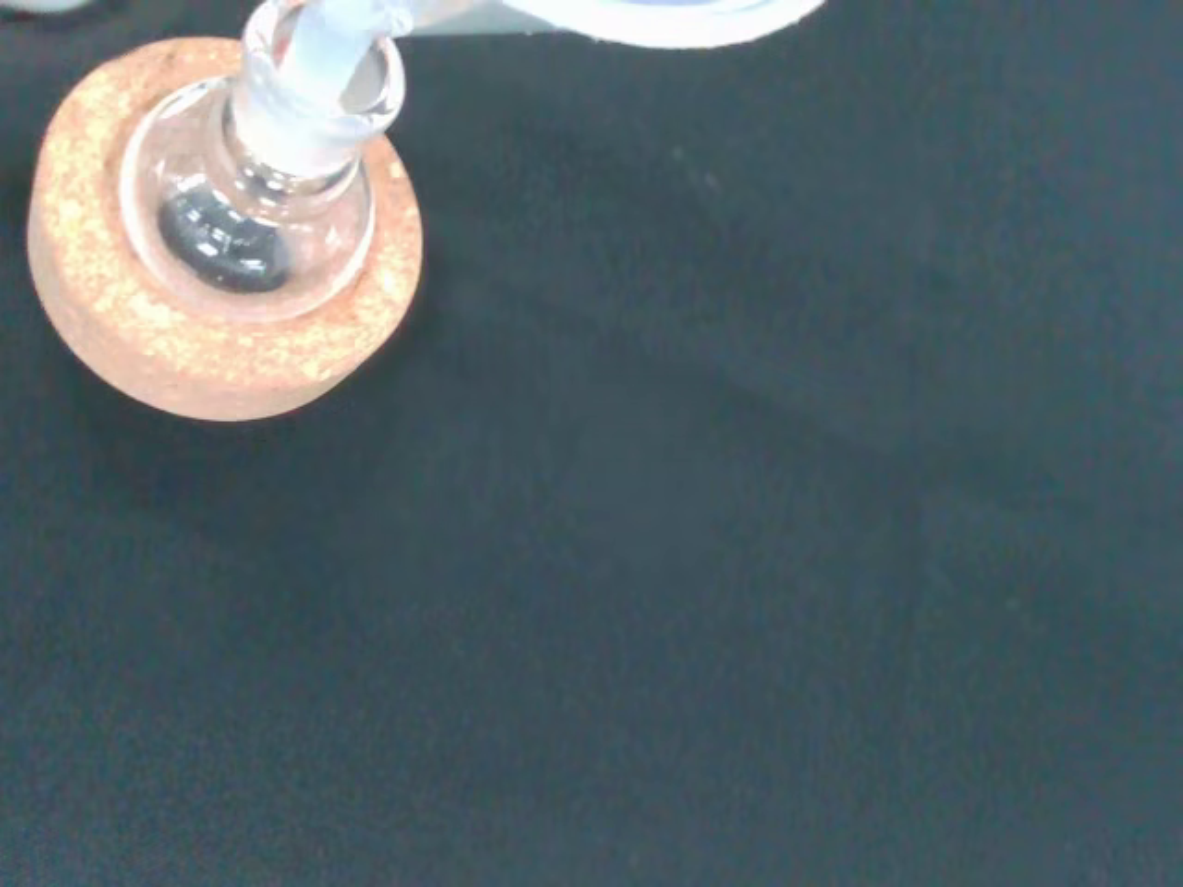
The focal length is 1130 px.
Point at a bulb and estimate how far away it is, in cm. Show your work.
Location: (244, 183)
Edges: (138, 129), (368, 184)
Span in the image = sqrt((368 - 138)^2 + (184 - 129)^2) = 236 px
True span: about 4.5 cm
Depth = focal length * true span / span in the image = 1130 * 4.5 / 236 = 21.5 cm
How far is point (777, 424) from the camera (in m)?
0.337
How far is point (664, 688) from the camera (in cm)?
29.9
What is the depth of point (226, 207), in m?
0.221
